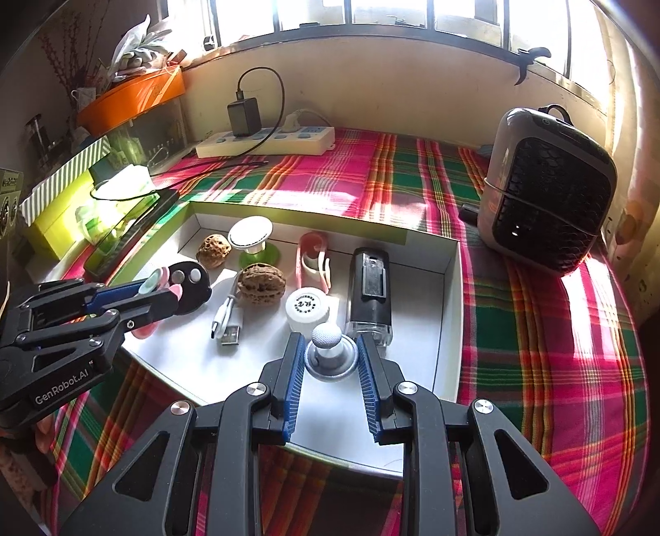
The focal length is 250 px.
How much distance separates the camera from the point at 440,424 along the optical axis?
0.195ft

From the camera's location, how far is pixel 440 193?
26.4 centimetres

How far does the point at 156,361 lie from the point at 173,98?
52.8 cm

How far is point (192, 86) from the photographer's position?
1.279 feet

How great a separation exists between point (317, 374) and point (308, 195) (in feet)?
0.675

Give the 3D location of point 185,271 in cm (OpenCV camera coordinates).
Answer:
(-10.7, -0.4, 16.8)

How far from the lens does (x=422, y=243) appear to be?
169mm

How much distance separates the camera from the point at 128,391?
12.9cm

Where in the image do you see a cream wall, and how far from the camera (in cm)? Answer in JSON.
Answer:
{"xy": [392, 86], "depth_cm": 33.9}

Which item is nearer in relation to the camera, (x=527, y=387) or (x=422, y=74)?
(x=527, y=387)

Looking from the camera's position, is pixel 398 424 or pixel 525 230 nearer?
pixel 398 424

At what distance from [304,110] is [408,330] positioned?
400mm

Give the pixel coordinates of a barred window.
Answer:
(371, 16)

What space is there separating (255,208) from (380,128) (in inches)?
13.46

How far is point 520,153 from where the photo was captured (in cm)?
12.5

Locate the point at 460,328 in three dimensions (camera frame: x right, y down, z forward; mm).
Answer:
(67, 26, 114)

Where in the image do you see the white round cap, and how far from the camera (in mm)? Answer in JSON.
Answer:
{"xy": [307, 307], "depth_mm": 148}

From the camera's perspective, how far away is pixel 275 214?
0.193 metres

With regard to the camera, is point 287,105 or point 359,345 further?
point 287,105

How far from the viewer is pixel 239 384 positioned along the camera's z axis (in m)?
0.136
